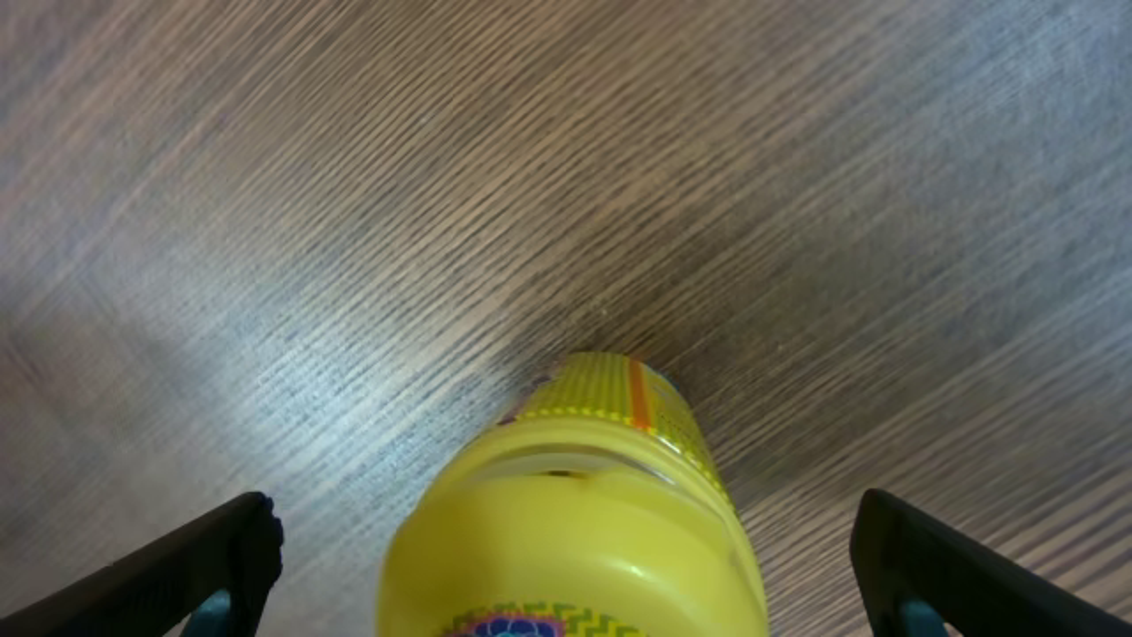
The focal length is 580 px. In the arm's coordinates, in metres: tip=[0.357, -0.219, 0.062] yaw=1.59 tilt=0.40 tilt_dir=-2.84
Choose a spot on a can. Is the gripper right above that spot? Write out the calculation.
Can: at (572, 537)
Where the gripper would land: (560, 522)
Error right in the image ≈ 0.004 m
Error up in the image ≈ 0.009 m (measured parallel to the ground, though from here the point appears below the landing spot)
Image right, in the arm's axes = (cos(yaw), sin(yaw)) = (cos(1.59), sin(1.59)) = (-0.019, 1.000)
Image up, in the arm's axes = (-sin(yaw), cos(yaw)) = (-1.000, -0.019)
Move = error right * image right + error up * image up = 0.004 * (-0.019, 1.000) + 0.009 * (-1.000, -0.019) = (-0.009, 0.004) m
New position = tip + move = (0.357, -0.219) + (-0.009, 0.004) = (0.348, -0.215) m
Distance to move = sqrt((-0.009)^2 + 0.004^2) = 0.010 m
Lined up (within 0.02 m)? 0.010 < 0.02, so yes
